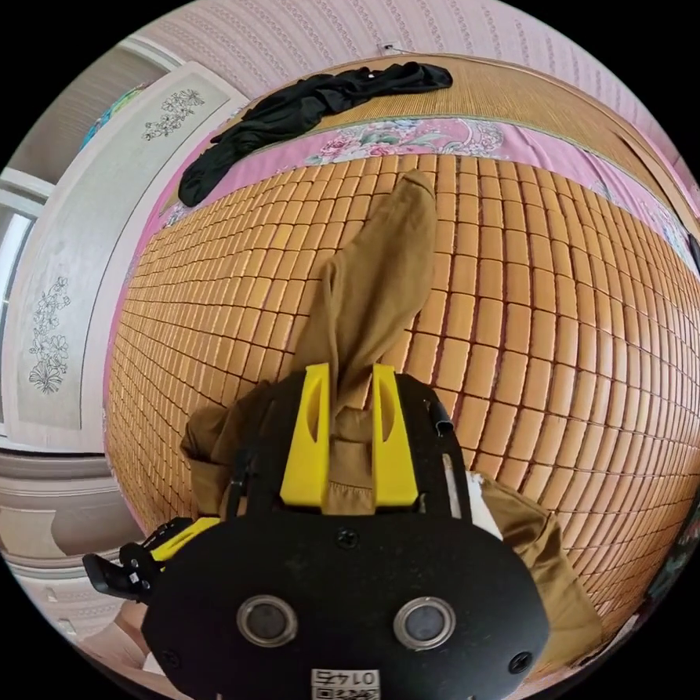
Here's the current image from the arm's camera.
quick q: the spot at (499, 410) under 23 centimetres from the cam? yes
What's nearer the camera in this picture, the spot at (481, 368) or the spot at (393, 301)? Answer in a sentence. The closer one is the spot at (481, 368).
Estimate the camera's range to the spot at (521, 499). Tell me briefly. Maybe 12.3 centimetres.
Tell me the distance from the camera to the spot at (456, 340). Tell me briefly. About 17.9 centimetres.
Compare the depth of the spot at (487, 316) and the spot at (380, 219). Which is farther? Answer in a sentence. That's the spot at (380, 219).
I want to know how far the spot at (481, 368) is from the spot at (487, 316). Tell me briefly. ~4.8 centimetres
